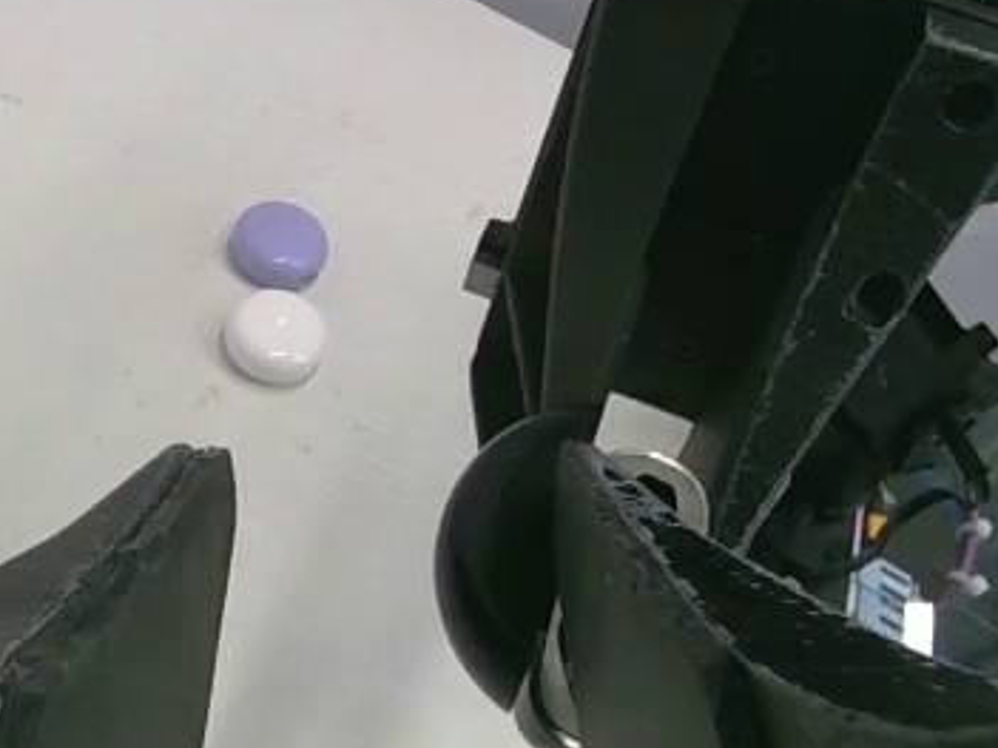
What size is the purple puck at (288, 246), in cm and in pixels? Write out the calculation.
True size ≈ 5.0 cm
Edges: (228, 246), (328, 246)
Apparent size = 328 − 228 = 100 px
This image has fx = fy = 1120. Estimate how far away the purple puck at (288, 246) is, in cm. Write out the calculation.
Depth = focal length × true size / apparent size = 1120 × 5.0 / 100 = 56.0 cm
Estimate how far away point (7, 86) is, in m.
0.595
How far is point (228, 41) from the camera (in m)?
0.674
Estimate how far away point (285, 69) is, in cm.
67.3
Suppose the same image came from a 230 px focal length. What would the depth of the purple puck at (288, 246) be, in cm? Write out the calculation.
Depth = focal length × true size / apparent size = 230 × 5.0 / 100 = 11.5 cm
